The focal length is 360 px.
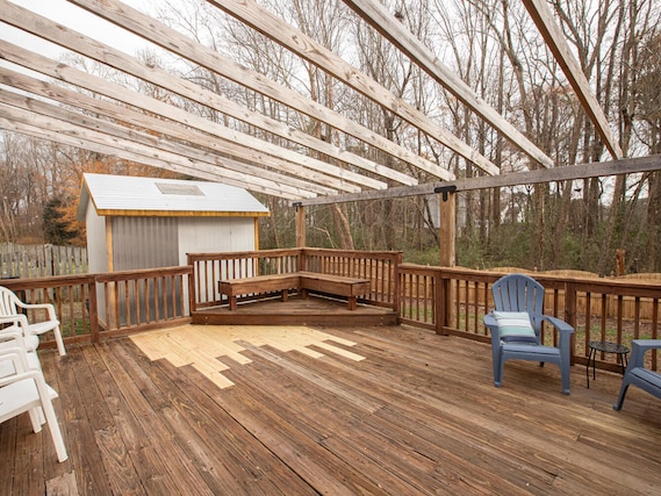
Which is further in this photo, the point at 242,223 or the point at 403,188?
the point at 242,223

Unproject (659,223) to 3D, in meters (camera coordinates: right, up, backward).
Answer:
(7.45, 0.55, -8.09)

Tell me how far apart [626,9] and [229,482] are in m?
10.4

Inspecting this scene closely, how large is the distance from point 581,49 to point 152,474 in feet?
33.3

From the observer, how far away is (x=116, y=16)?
102 inches

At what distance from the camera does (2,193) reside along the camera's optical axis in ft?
45.0

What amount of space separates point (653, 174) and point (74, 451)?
1116 centimetres

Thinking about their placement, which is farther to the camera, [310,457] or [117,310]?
[117,310]

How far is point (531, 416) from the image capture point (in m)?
2.63

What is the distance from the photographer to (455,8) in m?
9.04

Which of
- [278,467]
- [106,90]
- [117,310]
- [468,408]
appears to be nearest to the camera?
[278,467]

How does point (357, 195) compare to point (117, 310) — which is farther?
point (357, 195)

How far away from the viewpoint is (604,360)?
352 centimetres

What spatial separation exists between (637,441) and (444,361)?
1621 mm

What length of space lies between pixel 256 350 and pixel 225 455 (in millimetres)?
1982

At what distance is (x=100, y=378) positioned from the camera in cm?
335

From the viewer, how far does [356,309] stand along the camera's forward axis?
546 cm

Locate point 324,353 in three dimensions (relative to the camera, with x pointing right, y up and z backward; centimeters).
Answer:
(-6, -119, -402)

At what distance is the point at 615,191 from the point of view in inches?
317

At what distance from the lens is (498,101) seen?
9.63 meters

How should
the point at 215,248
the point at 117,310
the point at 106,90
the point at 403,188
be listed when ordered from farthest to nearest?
the point at 215,248, the point at 403,188, the point at 117,310, the point at 106,90

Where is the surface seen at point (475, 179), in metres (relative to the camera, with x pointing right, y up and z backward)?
(2.04, 0.96, -5.01)

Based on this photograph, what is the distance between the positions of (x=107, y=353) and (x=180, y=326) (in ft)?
3.78
